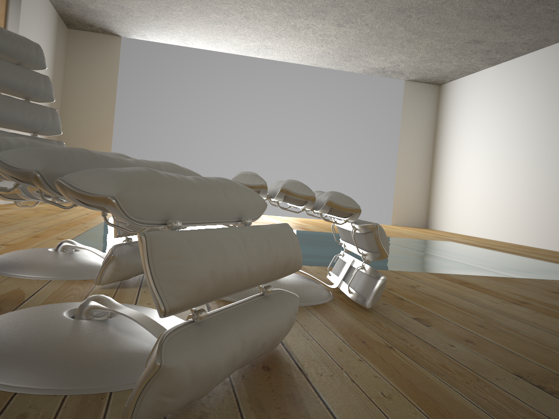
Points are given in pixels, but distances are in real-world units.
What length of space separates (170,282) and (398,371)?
2.09ft

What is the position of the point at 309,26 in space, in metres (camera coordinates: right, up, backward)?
(0.37, 2.08, -5.96)

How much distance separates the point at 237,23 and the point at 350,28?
1.40m

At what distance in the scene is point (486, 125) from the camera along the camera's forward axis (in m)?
6.94

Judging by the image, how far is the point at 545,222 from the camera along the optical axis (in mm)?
5695

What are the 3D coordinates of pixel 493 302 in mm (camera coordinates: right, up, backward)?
(893, -448, -2016)

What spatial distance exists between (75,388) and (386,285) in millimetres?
1609

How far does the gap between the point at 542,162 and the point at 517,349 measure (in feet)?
17.0

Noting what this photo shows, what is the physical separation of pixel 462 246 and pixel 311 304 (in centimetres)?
363

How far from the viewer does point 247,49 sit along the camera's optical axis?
284 inches

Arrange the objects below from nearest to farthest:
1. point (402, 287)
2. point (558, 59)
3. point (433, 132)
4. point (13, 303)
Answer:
point (13, 303), point (402, 287), point (558, 59), point (433, 132)

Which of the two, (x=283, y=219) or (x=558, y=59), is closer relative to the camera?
(x=558, y=59)

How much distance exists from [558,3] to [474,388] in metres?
4.89

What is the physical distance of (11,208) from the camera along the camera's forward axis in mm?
4551

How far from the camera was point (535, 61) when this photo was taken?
609 centimetres

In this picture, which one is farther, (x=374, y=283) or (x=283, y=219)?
(x=283, y=219)

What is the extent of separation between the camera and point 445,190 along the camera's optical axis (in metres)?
7.82

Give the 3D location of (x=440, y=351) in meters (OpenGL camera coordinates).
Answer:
(0.42, -0.41, -1.26)

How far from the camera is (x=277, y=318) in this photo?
1.04 m

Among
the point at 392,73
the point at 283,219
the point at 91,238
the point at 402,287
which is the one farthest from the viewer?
the point at 392,73

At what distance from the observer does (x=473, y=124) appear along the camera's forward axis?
23.8ft

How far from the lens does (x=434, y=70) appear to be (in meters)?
7.39

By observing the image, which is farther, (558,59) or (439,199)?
(439,199)
